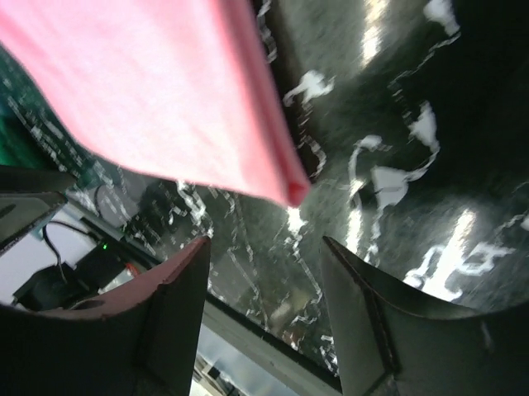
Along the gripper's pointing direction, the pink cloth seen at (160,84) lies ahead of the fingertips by 0.06 m.
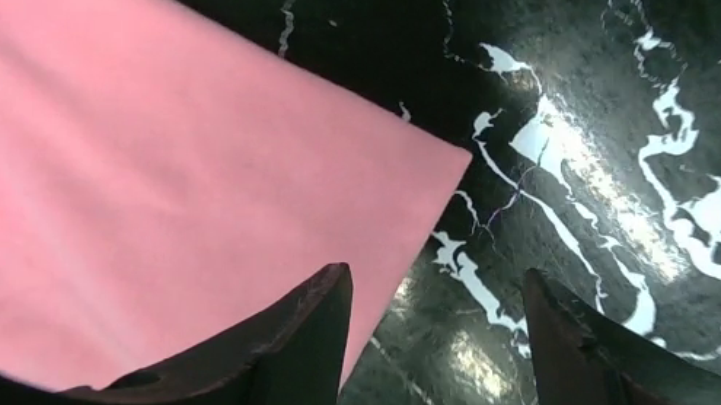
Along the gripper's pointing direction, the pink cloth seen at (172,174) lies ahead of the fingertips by 0.04 m.
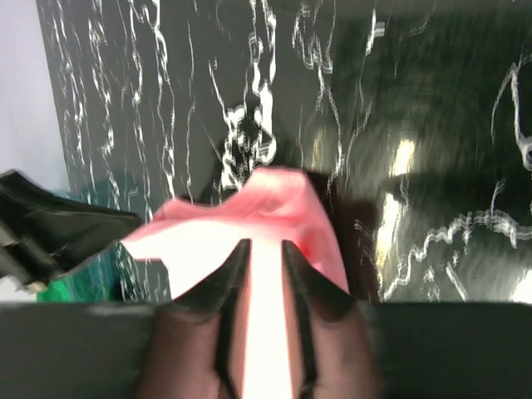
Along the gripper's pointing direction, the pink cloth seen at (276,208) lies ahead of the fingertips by 0.05 m.
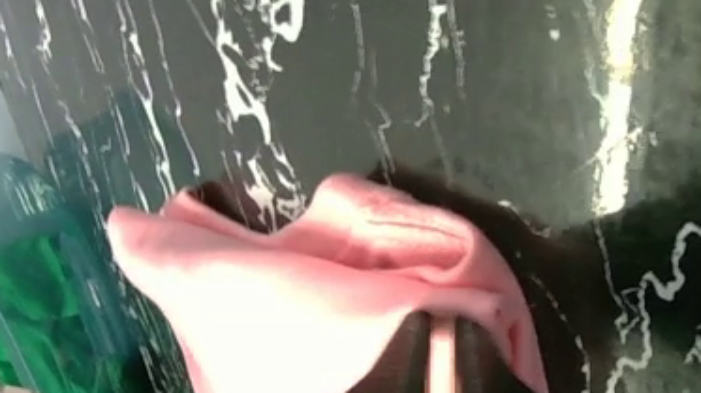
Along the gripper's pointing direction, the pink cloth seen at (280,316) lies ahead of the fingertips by 0.03 m.
